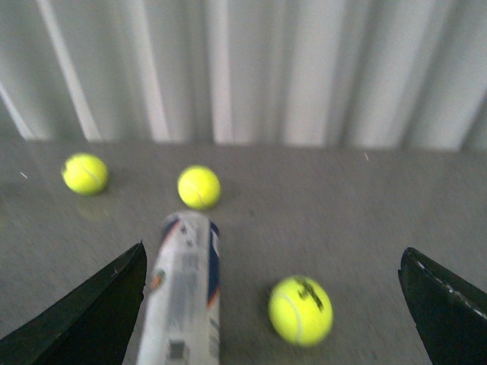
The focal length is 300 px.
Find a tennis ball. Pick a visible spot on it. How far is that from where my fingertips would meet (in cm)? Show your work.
Where the fingertips would meet: pixel (267, 254), depth ≈ 10.0 cm
Tennis ball: pixel (300, 306), depth ≈ 31.3 cm
Forward = object depth − fingertip depth = 31.3 − 10.0 = 21.3 cm
Right of the fingertips ≈ 5.1 cm
Down from the fingertips ≈ 10.2 cm
Distance = √(forward² + right² + down²) = √(21.3² + 5.1² + 10.2²) = 24.2 cm
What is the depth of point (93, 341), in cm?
7.2
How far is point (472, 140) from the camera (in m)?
0.68
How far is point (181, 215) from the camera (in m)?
0.40
